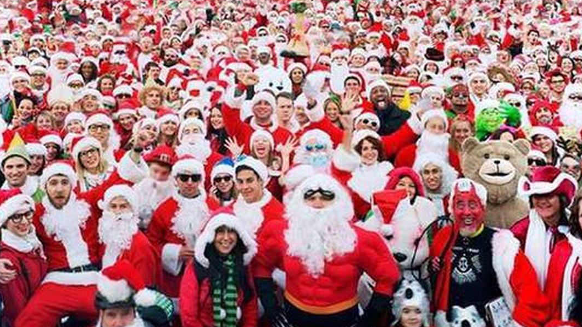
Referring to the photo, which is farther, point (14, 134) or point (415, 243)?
point (14, 134)

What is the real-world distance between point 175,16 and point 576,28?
31.5 ft

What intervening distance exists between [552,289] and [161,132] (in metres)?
4.29

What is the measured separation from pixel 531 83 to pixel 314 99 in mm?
4026

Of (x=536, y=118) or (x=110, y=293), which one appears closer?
(x=110, y=293)

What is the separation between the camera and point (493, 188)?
18.2 ft

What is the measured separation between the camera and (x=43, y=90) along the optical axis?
1094cm

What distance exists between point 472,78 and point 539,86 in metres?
2.11

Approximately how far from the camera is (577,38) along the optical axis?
17260 mm

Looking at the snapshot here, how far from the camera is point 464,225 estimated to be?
4917mm

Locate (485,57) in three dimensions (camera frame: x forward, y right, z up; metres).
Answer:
(14.62, 3.38, 1.85)

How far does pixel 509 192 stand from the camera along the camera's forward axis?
18.2 ft

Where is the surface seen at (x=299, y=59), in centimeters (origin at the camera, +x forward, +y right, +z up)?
(1276, 13, 158)

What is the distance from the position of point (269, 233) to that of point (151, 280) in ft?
2.94

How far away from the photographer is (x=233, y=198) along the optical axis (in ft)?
20.8

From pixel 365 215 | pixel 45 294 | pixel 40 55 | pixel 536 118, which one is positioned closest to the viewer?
pixel 45 294

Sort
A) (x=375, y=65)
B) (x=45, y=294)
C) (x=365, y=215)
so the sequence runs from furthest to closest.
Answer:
1. (x=375, y=65)
2. (x=365, y=215)
3. (x=45, y=294)

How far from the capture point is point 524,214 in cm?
548

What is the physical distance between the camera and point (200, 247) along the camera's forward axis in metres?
4.97

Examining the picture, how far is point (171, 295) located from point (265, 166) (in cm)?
132

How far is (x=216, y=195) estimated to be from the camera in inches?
255

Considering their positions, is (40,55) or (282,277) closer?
(282,277)

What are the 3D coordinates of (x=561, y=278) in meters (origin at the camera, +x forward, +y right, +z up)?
(4.63, 1.50, -0.64)
